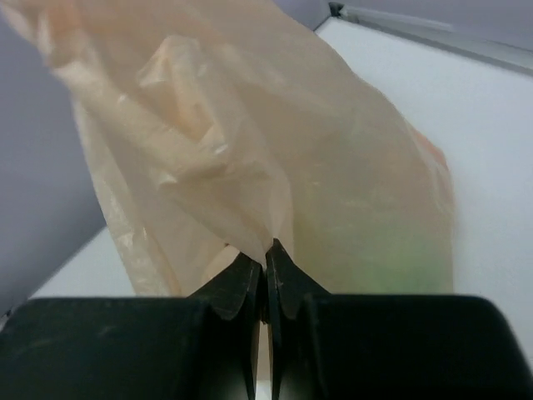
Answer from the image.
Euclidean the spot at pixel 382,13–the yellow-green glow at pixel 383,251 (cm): 39.6
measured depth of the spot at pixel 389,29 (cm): 43.7
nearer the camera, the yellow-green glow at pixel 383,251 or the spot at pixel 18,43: yellow-green glow at pixel 383,251
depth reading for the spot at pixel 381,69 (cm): 39.7
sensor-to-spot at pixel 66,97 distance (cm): 39.0
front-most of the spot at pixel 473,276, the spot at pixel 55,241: spot at pixel 473,276
